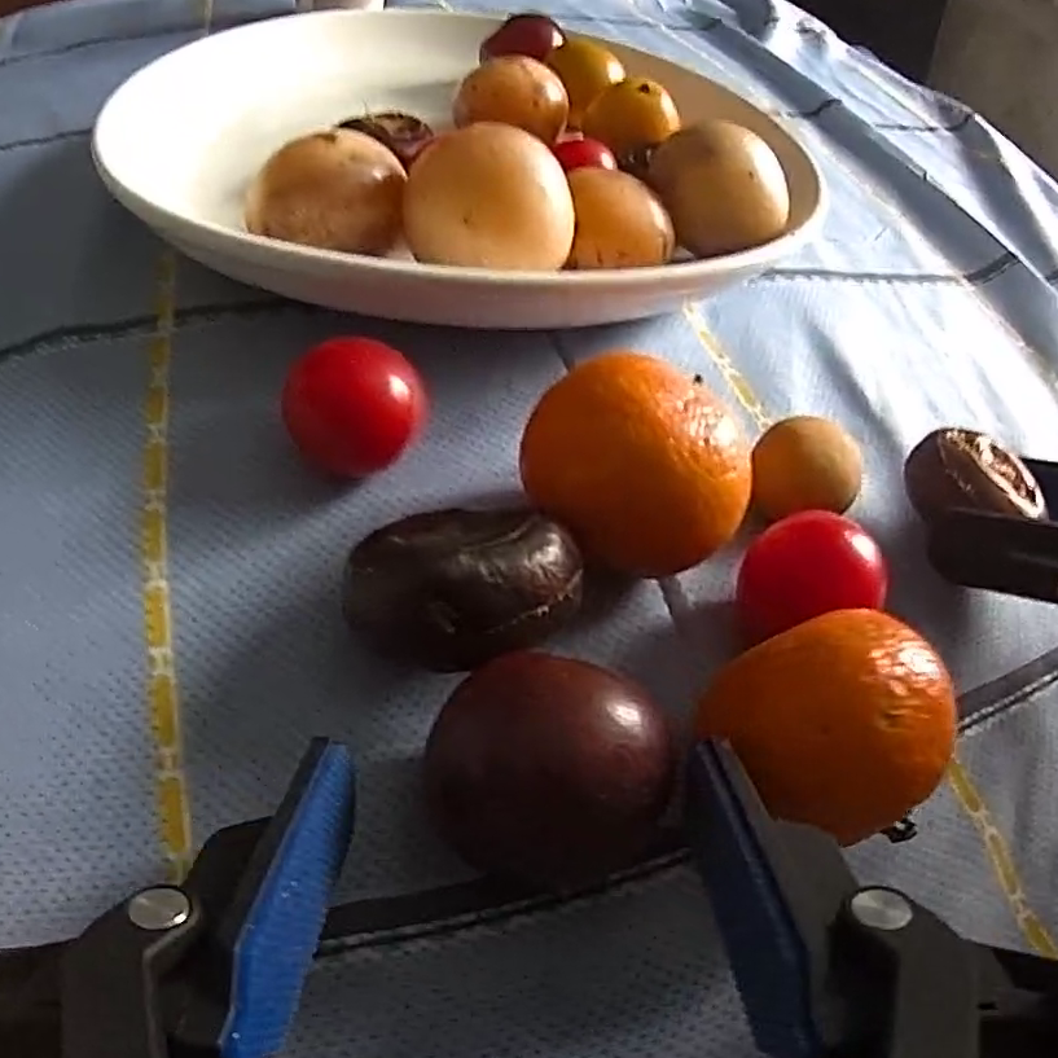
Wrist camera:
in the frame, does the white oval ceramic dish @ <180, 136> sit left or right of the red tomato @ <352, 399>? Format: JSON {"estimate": "left"}
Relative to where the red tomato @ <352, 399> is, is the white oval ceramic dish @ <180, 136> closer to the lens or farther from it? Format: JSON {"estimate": "farther"}
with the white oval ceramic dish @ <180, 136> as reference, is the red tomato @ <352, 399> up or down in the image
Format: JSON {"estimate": "down"}
